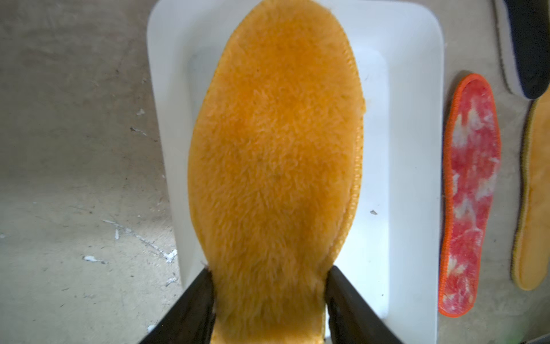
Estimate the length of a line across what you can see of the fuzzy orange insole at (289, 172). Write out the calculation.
Physical size ≈ 7.5 cm
Edge pixels: (188, 166), (360, 177)
Size in pixels = √((360 − 188)² + (177 − 166)²) = 172 px
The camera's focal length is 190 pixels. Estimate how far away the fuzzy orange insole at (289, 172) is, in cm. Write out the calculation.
Distance = focal length × physical size / size in pixels = 190 × 7.5 / 172 = 8.3 cm
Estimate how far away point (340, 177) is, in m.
0.08
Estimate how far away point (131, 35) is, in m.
0.13
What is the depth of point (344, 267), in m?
0.18
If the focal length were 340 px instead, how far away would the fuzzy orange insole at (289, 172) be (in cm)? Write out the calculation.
Distance = focal length × physical size / size in pixels = 340 × 7.5 / 172 = 14.8 cm
